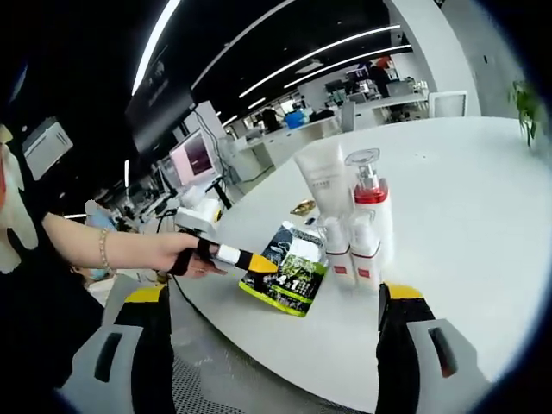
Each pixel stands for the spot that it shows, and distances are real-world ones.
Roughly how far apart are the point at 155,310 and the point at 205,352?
248 millimetres

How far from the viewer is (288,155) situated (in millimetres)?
2971

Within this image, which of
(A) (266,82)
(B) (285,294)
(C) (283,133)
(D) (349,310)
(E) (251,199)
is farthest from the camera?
(A) (266,82)

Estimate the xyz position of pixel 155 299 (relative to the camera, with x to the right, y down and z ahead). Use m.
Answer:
(-0.065, 0.051, 0.076)

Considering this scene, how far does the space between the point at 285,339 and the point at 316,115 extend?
2.857 metres

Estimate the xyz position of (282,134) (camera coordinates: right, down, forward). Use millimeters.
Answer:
(147, -1192, 2816)

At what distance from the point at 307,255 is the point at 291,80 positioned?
580.2 centimetres

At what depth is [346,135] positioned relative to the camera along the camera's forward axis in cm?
99.1

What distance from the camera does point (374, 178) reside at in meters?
0.168

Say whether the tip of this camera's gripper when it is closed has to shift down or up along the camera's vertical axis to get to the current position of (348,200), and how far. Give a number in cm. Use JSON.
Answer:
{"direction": "up", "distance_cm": 6.4}

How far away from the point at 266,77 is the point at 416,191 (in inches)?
210.76

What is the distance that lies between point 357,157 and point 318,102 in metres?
5.617

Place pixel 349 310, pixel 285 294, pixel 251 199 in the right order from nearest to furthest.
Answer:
pixel 349 310
pixel 285 294
pixel 251 199

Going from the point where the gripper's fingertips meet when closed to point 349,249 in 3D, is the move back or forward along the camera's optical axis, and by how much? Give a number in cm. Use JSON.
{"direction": "forward", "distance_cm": 5.8}

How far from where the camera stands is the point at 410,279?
180mm

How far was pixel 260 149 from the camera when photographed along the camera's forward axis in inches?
153.54

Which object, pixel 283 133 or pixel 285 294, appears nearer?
pixel 285 294

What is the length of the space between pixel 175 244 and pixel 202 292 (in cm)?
17.3

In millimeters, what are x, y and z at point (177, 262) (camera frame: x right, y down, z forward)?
(-160, 91, 264)

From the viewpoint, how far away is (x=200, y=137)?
0.737m

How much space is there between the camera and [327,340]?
174 mm

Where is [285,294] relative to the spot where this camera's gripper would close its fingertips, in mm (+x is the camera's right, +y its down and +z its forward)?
(7, 79, 134)

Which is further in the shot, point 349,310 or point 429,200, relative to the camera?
point 429,200

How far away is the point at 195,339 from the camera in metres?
0.248

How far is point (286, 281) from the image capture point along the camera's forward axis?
10.86 inches

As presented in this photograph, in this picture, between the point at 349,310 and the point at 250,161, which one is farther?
the point at 250,161

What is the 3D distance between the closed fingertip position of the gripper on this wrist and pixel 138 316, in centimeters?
10.4
